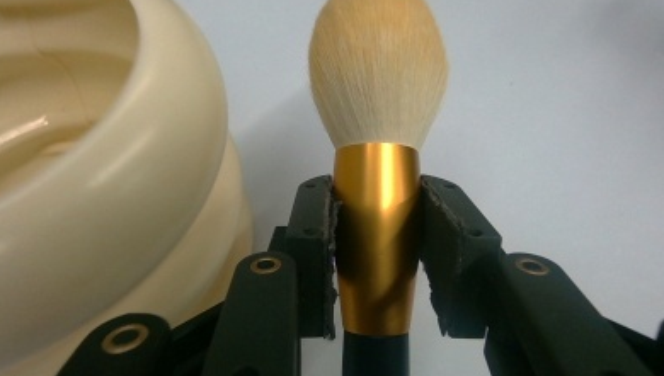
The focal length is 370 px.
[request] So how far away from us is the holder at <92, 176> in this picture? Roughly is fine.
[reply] 0.06 m
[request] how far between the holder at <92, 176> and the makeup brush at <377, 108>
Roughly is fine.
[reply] 0.06 m
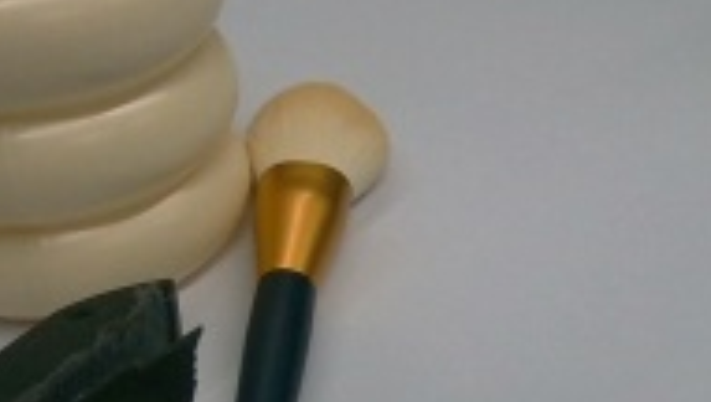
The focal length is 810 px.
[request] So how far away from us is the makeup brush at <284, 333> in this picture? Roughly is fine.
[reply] 0.21 m
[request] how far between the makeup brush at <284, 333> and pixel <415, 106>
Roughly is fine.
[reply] 0.15 m
